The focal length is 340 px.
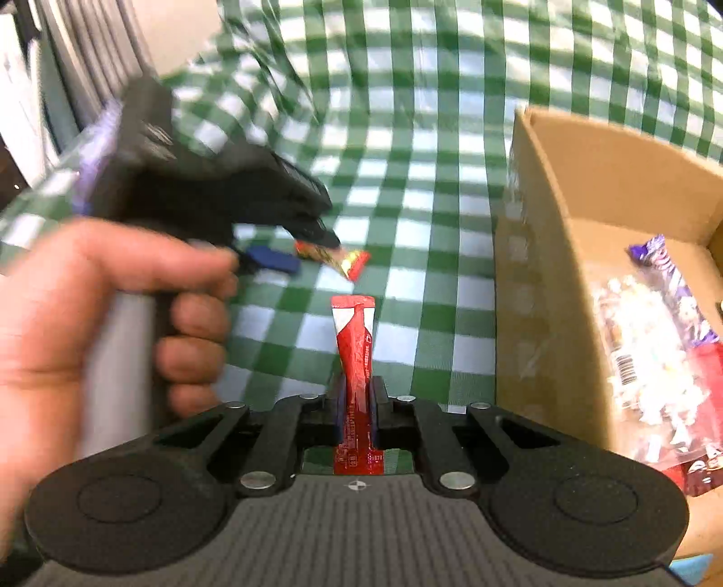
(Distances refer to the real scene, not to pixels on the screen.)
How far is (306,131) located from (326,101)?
54 mm

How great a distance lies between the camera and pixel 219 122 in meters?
0.315

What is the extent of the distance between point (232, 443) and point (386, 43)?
479 mm

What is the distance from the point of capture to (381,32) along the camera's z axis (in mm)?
345

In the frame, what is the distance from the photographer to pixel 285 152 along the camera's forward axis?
42.8cm

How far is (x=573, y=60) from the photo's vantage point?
290mm

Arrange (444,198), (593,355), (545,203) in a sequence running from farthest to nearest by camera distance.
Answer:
(444,198)
(545,203)
(593,355)

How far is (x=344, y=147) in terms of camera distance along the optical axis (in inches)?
16.97

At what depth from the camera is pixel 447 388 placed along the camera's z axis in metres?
0.240

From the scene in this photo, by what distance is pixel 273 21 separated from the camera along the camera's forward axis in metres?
0.348

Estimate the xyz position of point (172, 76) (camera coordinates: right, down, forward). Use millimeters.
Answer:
(-231, -284, 305)

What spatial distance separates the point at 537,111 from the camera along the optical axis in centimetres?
20.8

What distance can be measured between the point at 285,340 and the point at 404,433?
0.204 meters

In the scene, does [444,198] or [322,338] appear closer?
[322,338]

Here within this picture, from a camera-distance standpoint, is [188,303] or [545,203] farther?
[545,203]

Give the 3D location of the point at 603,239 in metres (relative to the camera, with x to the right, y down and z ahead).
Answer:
(0.233, -0.060, 0.255)

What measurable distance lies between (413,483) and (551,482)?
2.9 centimetres
